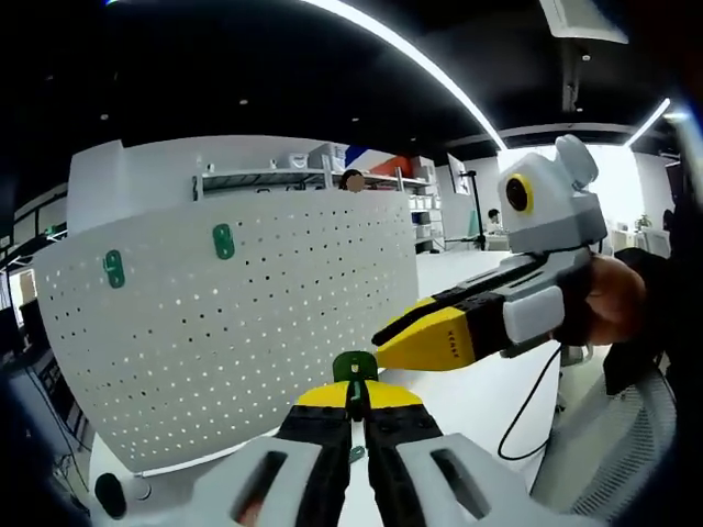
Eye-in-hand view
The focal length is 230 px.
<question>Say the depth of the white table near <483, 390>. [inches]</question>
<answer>13.1 inches</answer>
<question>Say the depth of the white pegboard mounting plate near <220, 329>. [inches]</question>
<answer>10.2 inches</answer>
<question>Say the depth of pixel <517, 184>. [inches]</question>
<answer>4.5 inches</answer>
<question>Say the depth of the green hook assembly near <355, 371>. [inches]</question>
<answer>4.7 inches</answer>
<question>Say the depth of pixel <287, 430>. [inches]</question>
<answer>2.4 inches</answer>
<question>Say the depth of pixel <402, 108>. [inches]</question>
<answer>110.0 inches</answer>
